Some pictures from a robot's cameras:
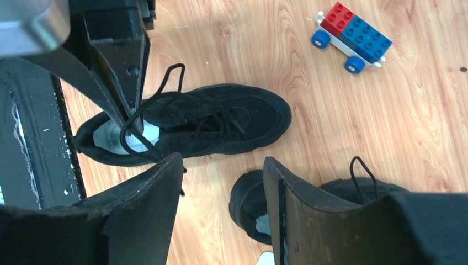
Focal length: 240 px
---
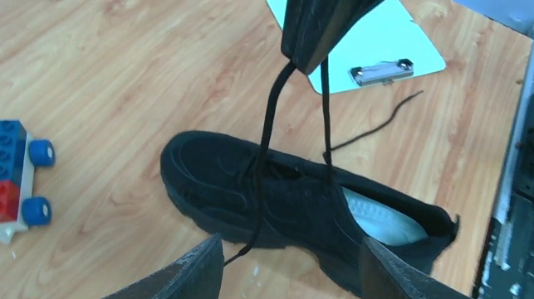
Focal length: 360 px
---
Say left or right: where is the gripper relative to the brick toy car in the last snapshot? right
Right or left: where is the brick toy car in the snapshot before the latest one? right
